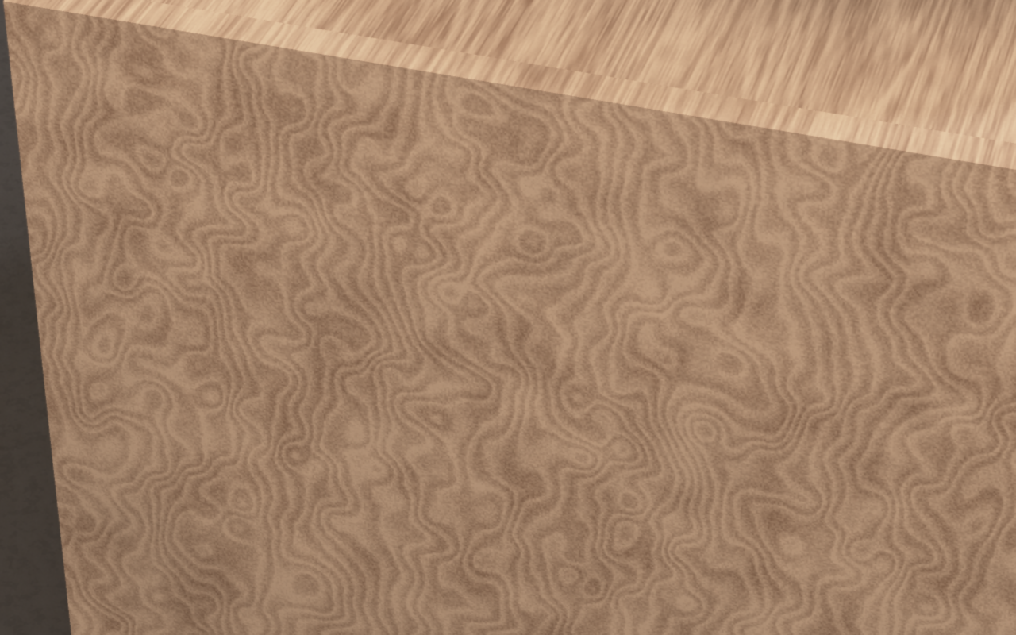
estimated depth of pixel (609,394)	22.1 in
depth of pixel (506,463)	22.8 in
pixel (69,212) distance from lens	22.7 in
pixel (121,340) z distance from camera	23.3 in
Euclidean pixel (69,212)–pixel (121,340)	1.3 in
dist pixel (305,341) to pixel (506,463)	2.0 in
